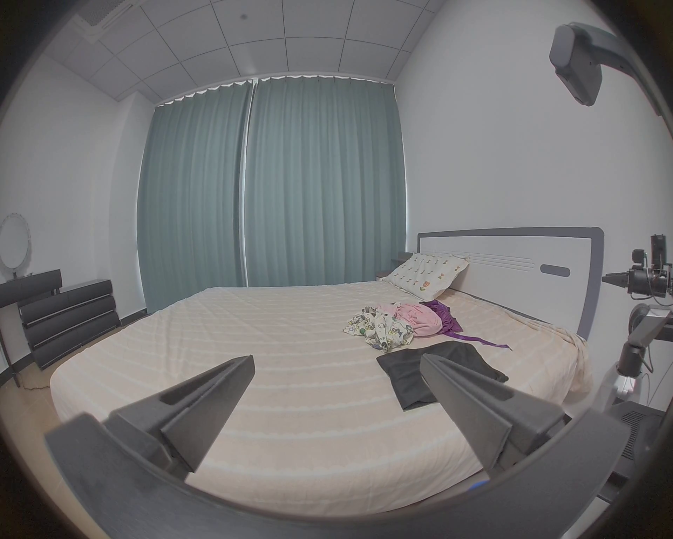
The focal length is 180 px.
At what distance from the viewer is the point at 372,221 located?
194.1 cm

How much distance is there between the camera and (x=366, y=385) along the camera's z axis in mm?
429

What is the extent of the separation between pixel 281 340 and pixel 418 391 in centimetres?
50.7

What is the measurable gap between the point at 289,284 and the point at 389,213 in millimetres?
1347

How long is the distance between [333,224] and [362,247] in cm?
39.9

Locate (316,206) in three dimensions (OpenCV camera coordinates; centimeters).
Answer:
(-19.8, -65.6, 182.7)

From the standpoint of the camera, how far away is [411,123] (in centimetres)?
156.2

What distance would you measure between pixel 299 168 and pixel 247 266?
1167 millimetres

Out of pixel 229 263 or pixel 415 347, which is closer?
pixel 415 347

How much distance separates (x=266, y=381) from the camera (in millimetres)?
437

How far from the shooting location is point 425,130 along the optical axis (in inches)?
53.57

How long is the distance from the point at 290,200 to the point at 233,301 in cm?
116.1

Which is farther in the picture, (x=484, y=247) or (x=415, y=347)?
(x=484, y=247)

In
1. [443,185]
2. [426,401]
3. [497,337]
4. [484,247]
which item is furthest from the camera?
[443,185]

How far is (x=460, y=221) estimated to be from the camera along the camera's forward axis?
1.138 metres

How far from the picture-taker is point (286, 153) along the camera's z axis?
1.703 m

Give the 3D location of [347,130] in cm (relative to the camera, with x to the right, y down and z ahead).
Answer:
(13.2, -157.3, 174.0)

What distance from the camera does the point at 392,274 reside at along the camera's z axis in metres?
1.605

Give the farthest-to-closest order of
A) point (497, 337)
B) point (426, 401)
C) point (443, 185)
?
point (443, 185), point (497, 337), point (426, 401)

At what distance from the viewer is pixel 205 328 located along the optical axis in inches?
28.03

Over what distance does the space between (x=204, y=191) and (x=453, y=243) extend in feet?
8.002

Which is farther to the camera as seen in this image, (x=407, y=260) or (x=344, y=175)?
(x=344, y=175)

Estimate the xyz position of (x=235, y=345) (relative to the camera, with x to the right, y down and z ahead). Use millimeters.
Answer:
(-380, 286, 607)
